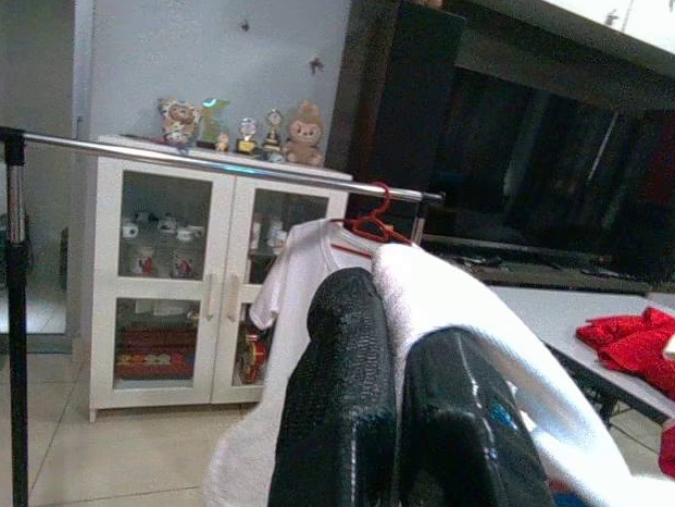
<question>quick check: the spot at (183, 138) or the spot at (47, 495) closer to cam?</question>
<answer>the spot at (47, 495)</answer>
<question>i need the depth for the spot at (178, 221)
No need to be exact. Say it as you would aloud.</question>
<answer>one hundred thirty centimetres</answer>
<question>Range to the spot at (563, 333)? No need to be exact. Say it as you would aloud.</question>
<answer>eighty-two centimetres</answer>
